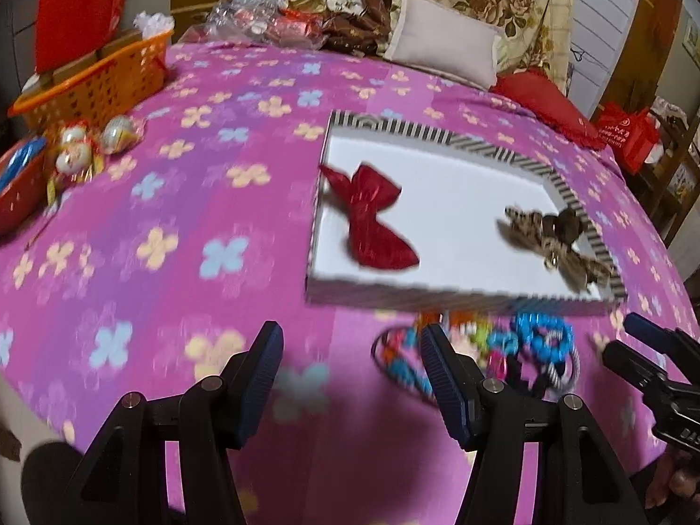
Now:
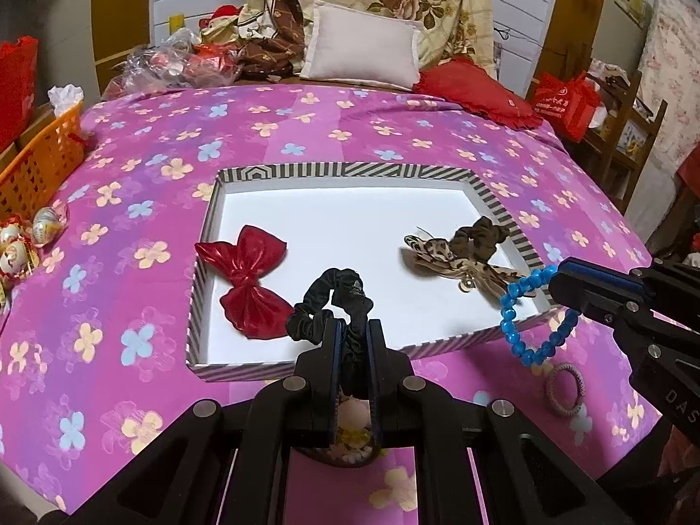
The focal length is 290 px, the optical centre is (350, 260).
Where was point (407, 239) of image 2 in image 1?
[506, 210]
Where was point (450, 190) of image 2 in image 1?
[533, 183]
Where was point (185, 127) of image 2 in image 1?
[277, 76]
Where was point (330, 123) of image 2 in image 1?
[423, 101]
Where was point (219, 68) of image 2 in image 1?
[304, 34]
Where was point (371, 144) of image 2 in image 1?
[461, 128]
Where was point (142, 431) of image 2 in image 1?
[214, 352]
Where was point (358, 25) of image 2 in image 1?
[444, 20]
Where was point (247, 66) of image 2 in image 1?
[332, 37]
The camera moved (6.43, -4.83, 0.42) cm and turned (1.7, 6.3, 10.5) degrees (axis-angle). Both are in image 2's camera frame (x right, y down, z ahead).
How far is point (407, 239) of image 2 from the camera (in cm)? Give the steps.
Same point in image 1: (506, 210)
Lens distortion: too large to triangulate
Depth by eye ≈ 27.1 cm
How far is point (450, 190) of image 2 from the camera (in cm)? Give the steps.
Same point in image 1: (533, 183)
Lens distortion: too large to triangulate
Depth by eye ≈ 38.4 cm
